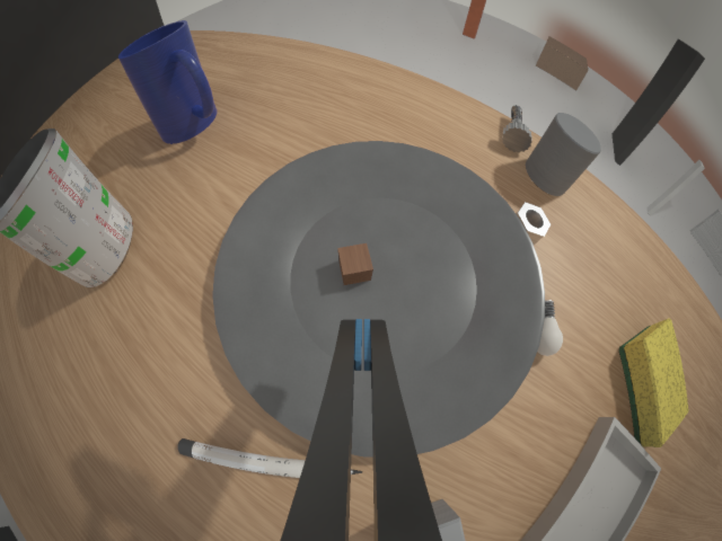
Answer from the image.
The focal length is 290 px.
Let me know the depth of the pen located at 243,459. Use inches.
Roughly 4.7 in

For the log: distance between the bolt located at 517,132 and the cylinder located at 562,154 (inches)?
Roughly 2.0 in

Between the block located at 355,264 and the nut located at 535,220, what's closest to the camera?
The block

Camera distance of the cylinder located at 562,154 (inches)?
Roughly 6.8 in

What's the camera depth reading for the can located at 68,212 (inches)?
Roughly 4.2 in

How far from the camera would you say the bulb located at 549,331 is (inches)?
Roughly 5.7 in

